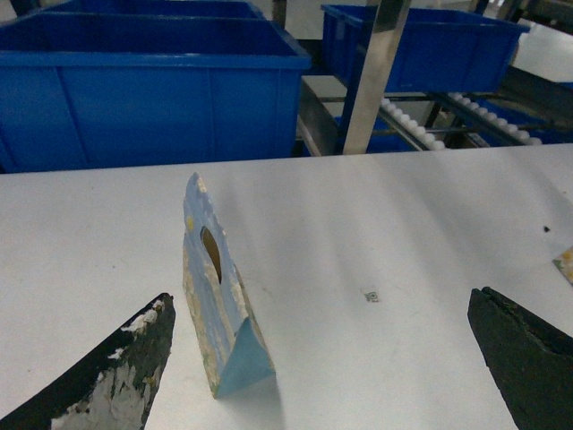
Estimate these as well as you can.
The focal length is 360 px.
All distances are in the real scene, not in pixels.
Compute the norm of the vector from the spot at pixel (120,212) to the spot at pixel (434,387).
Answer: roughly 0.39 m
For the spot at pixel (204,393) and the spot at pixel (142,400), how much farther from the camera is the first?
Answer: roughly 0.22 m
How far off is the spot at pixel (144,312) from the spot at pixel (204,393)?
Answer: roughly 0.25 m
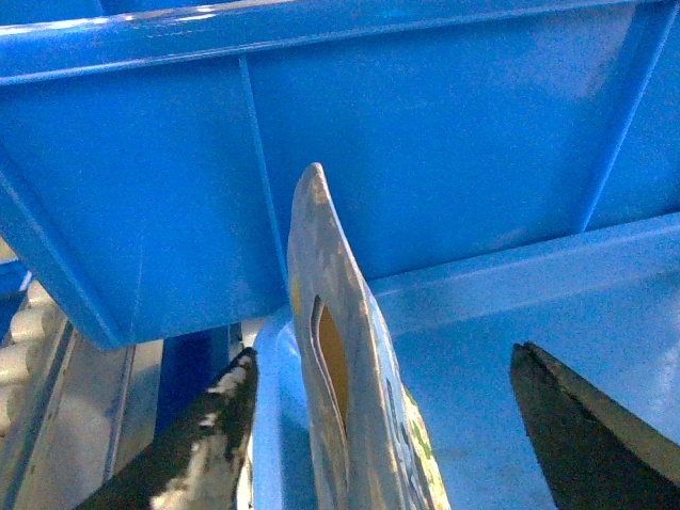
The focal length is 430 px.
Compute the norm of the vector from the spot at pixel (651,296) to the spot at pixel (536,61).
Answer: roughly 0.17 m
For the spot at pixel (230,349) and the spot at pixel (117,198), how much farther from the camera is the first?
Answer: roughly 0.09 m
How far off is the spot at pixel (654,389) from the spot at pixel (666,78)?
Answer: roughly 0.16 m
